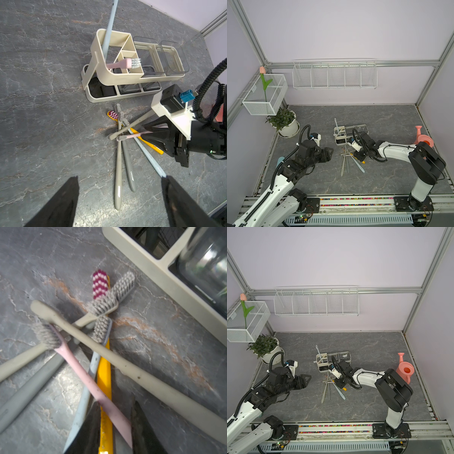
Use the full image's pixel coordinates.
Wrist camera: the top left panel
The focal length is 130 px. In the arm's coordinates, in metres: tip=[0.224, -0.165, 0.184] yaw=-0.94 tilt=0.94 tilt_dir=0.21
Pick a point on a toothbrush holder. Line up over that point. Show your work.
Toothbrush holder: at (122, 77)
Going straight down, the gripper lands at: (73, 172)
Offset right in the picture ≈ 0.041 m
Offset up in the picture ≈ 0.138 m
Picture right, in the arm's axes = (cos(yaw), sin(yaw)) = (cos(-0.94), sin(-0.94)) = (0.590, -0.808)
Picture up, in the arm's axes = (-sin(yaw), cos(yaw)) = (0.808, 0.590)
Move = offset right × picture right + offset up × picture up = 0.041 × (0.590, -0.808) + 0.138 × (0.808, 0.590) = (0.136, 0.048) m
New position = tip + move = (0.224, -0.165) + (0.136, 0.048) = (0.360, -0.117) m
Distance to move = √(0.136² + 0.048²) = 0.144 m
Lined up already (within 0.02 m)? 0.144 ≥ 0.02, so no
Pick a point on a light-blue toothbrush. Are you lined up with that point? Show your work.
Light-blue toothbrush: at (107, 29)
Going straight down, the gripper lands at: (73, 172)
Offset right in the picture ≈ 0.006 m
Offset up in the picture ≈ 0.203 m
Picture right, in the arm's axes = (cos(yaw), sin(yaw)) = (cos(-0.94), sin(-0.94)) = (0.590, -0.808)
Picture up, in the arm's axes = (-sin(yaw), cos(yaw)) = (0.808, 0.590)
Move = offset right × picture right + offset up × picture up = 0.006 × (0.590, -0.808) + 0.203 × (0.808, 0.590) = (0.168, 0.115) m
New position = tip + move = (0.224, -0.165) + (0.168, 0.115) = (0.392, -0.050) m
Distance to move = √(0.168² + 0.115²) = 0.204 m
Lined up (within 0.02 m)? 0.204 ≥ 0.02, so no
